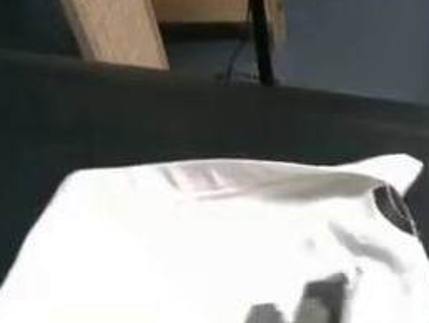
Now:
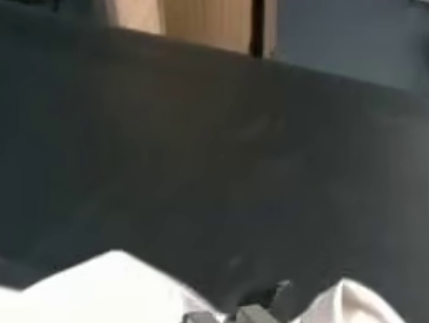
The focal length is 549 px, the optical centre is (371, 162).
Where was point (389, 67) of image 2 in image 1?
[415, 0]
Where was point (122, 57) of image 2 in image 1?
out of view
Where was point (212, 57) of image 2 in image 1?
[142, 94]
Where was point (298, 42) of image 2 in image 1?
out of view
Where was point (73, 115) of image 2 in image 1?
out of view
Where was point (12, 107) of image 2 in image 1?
out of view
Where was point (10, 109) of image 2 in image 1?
out of view
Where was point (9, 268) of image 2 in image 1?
out of view
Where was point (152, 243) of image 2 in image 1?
out of view
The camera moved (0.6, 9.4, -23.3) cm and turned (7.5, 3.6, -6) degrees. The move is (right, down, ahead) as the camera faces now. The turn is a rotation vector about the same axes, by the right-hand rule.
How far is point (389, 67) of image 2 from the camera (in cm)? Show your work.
In image 1: (415, 0)
Lens distortion: small
Corrected for the turn = (415, 0) rotated by (-7.5, -3.6, 6) degrees = (392, 79)
Shift in y = 79 - 67 = 12 px
Pixels from centre = 79 - 162 = -83 px
Depth = (focal length * move down - pixels from centre * move ahead) / shift = (549 * 9.4 - (-83) * (-23.3)) / 12 = (5160.6 - 1933.9) / 12 = 3226.7 / 12 = 268.9 cm
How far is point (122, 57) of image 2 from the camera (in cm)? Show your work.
In image 1: out of view, so can't triangulate
Depth ~ 53.8 cm
